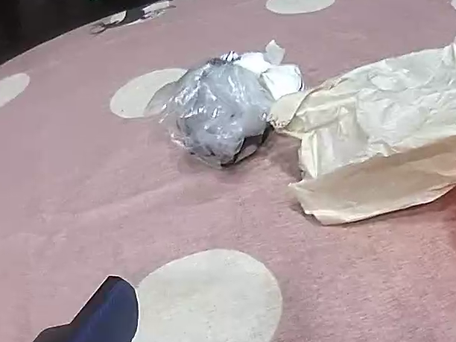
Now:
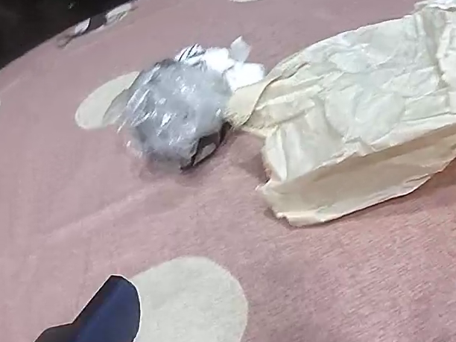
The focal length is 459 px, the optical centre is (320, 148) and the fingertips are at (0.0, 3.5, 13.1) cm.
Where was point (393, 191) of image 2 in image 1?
[417, 199]
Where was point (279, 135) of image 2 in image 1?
[314, 138]
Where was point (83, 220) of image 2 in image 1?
[115, 205]
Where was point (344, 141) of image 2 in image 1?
[369, 142]
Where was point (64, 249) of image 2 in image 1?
[93, 231]
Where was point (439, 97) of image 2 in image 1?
out of view
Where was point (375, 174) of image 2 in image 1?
[399, 178]
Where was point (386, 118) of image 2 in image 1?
[410, 125]
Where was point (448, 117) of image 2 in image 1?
out of view
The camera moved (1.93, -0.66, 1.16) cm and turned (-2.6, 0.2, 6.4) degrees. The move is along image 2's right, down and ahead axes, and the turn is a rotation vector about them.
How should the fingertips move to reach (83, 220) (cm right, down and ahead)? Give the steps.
Match in image 1: (115, 205)
Lens distortion: too large to triangulate
Estimated depth: about 22.7 cm
Right of the camera: about -13.0 cm
Down from the camera: about 4.0 cm
From the fingertips = (right, down, depth) - fingertips = (-13.0, 4.0, 22.7) - (0.0, 3.5, 13.1) = (-13.0, 0.5, 9.6) cm
Between the fingers? no
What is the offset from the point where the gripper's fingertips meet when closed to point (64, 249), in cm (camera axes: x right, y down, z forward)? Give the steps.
Match in image 1: (93, 231)
Lens distortion: too large to triangulate
Estimated depth: about 21.3 cm
Right of the camera: about -13.6 cm
Down from the camera: about 5.4 cm
From the fingertips = (right, down, depth) - fingertips = (-13.6, 5.4, 21.3) - (0.0, 3.5, 13.1) = (-13.6, 1.9, 8.2) cm
Between the fingers? no
